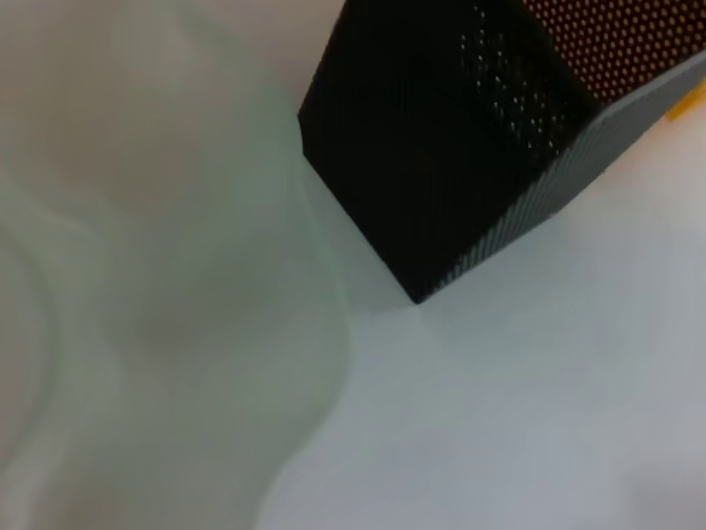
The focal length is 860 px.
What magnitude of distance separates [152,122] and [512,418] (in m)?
0.137

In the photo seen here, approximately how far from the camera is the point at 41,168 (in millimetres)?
246

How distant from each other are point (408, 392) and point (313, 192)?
0.071 metres

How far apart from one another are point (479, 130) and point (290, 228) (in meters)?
0.058

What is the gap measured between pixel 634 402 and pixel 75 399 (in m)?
0.171

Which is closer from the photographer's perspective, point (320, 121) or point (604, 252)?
point (320, 121)

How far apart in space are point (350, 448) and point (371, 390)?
1.9 cm

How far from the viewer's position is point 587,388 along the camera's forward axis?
0.913 ft

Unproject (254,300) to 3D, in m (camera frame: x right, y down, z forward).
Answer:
(-0.026, 0.009, 0.231)

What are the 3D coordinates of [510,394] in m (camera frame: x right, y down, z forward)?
(0.049, 0.040, 0.269)

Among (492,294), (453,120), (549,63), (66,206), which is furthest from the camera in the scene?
(492,294)

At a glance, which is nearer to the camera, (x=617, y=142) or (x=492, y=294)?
(x=617, y=142)

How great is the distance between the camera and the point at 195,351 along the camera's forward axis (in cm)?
22.9

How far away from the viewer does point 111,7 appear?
22.6cm

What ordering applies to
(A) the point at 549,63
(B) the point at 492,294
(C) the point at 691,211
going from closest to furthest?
(A) the point at 549,63 < (B) the point at 492,294 < (C) the point at 691,211

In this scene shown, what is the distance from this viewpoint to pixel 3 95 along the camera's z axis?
242 mm

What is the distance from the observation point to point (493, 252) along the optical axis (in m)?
0.279

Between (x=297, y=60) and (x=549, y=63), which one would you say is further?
(x=297, y=60)

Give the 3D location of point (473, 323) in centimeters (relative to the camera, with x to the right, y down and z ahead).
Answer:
(3.8, 1.9, 27.6)

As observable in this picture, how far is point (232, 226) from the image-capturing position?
0.230 metres

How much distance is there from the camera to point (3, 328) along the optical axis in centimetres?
23.0

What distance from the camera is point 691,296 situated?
12.05 inches

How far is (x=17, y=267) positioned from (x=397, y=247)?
107 mm
